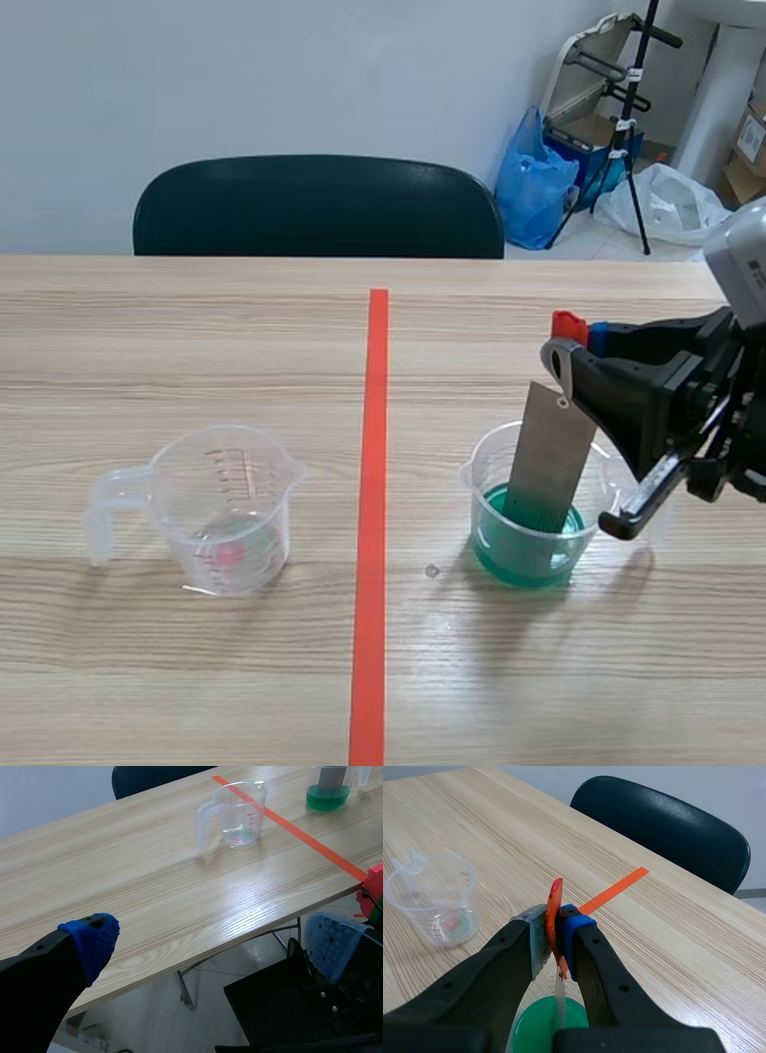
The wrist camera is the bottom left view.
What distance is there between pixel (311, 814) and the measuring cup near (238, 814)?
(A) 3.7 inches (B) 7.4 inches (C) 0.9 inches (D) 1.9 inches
B
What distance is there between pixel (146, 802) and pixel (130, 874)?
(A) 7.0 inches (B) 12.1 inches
B
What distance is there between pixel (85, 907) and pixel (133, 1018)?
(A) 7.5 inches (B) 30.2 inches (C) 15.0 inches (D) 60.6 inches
B
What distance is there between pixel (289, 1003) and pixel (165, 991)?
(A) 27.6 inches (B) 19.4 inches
A
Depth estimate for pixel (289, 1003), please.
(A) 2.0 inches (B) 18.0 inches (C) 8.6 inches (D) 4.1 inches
B
